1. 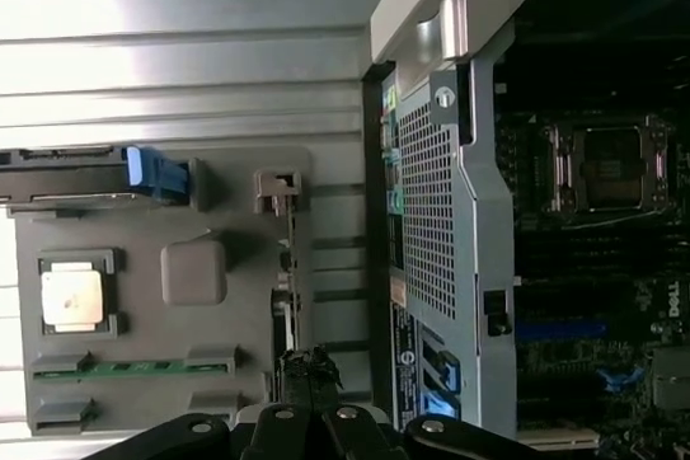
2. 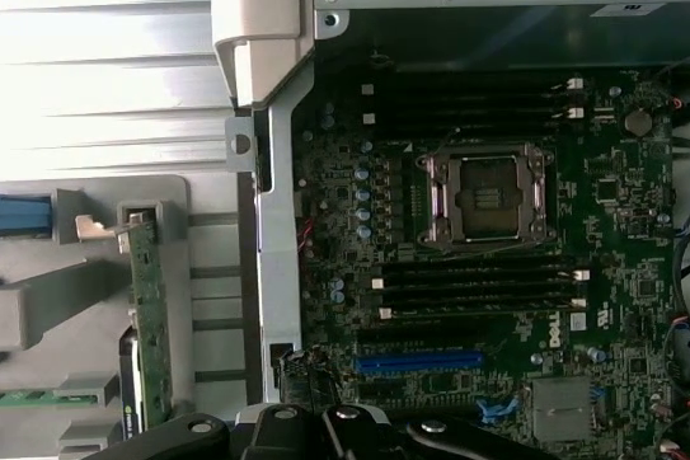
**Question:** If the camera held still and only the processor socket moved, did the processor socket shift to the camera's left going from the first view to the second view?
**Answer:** yes

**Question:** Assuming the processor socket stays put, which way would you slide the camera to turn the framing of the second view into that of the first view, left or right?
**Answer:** left

